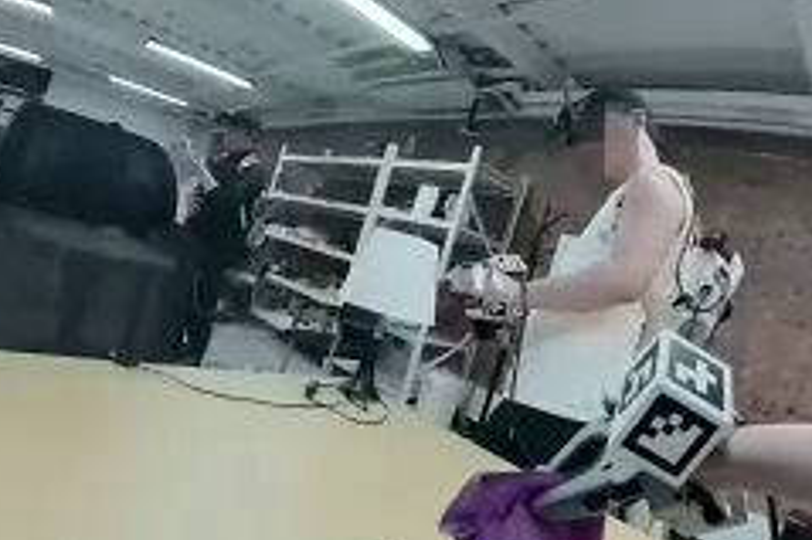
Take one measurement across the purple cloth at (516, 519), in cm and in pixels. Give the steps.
Real span ≈ 14.2 cm
Edges: (451, 508), (598, 533)
Span in pixels = sqrt((598 - 451)^2 + (533 - 508)^2) = 149 px
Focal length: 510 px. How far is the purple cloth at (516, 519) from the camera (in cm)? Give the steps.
Distance from the camera = focal length * real span / span in pixels = 510 * 14.2 / 149 = 48.6 cm
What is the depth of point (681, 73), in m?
3.12
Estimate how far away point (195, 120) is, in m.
5.11
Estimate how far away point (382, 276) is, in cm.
106.9
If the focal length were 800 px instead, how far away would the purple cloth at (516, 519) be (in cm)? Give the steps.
Distance from the camera = focal length * real span / span in pixels = 800 * 14.2 / 149 = 76.2 cm
